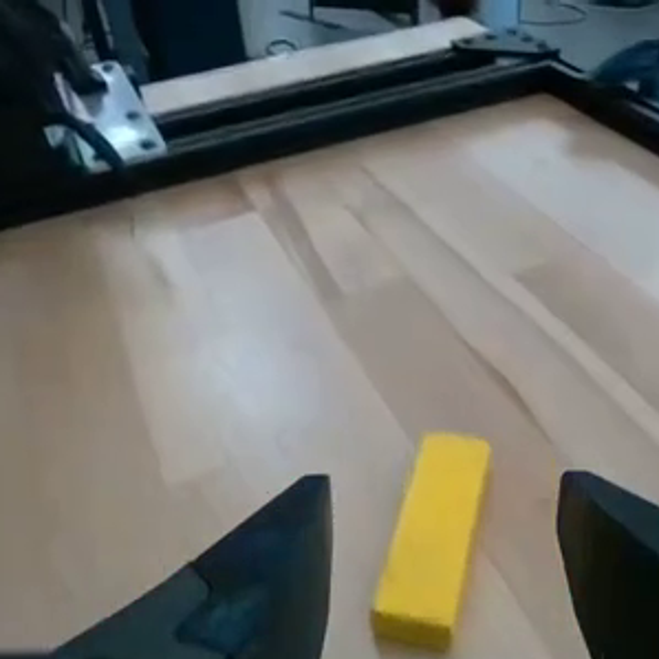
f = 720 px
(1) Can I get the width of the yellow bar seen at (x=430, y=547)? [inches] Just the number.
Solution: 1.0
